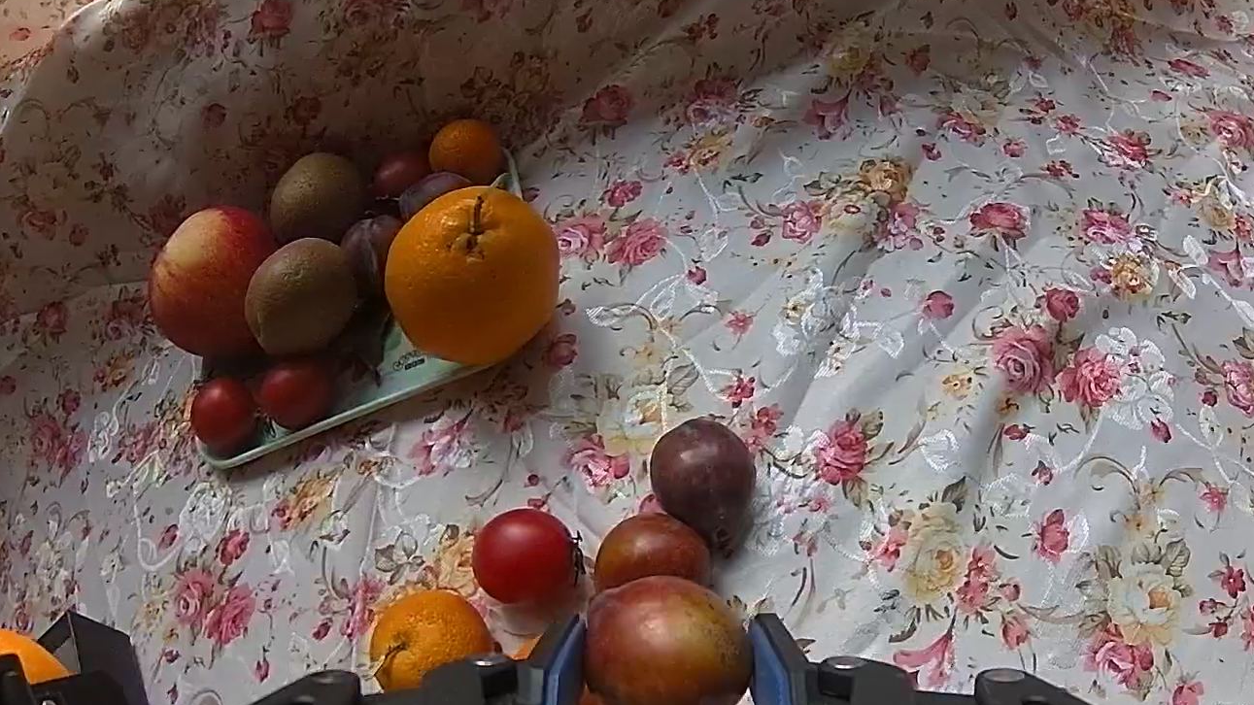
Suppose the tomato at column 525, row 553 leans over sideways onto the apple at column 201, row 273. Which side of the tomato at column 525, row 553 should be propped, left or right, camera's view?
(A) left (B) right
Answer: (A) left
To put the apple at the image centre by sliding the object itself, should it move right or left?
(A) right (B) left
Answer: (A) right
